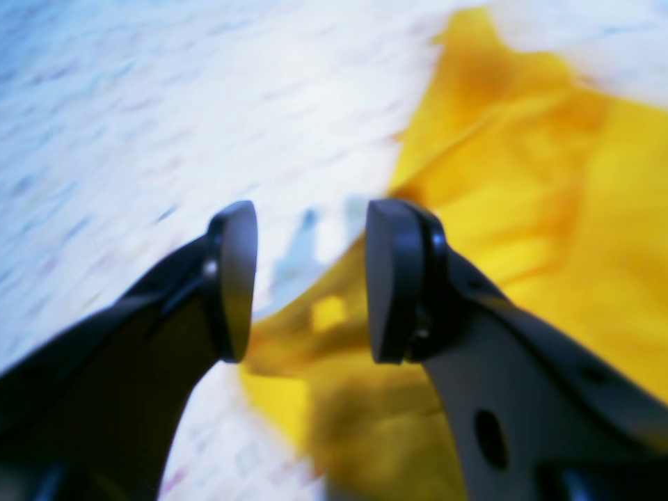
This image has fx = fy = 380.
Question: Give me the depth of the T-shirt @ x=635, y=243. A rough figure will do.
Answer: Maybe 6 inches.

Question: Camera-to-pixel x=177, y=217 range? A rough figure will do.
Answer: 10 inches from the camera.

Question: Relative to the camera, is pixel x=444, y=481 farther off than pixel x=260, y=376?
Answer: No.

